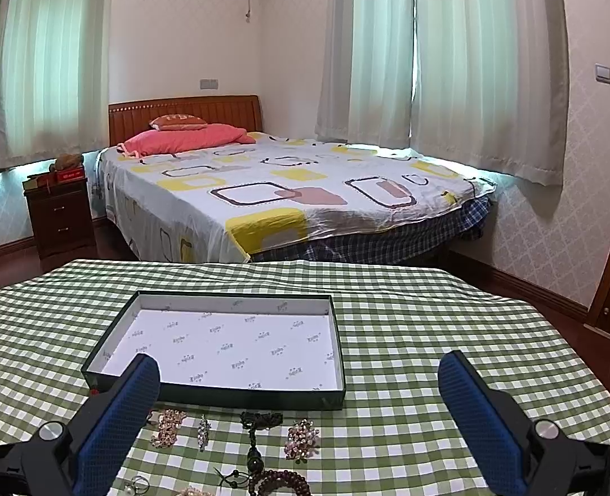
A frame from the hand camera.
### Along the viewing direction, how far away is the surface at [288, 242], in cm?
82.9 cm.

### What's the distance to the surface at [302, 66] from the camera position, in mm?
2418 mm.

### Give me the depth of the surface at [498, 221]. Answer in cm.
157.1 cm.

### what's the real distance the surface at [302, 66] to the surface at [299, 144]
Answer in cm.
71.4 cm.

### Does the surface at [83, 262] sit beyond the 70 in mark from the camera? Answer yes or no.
No.

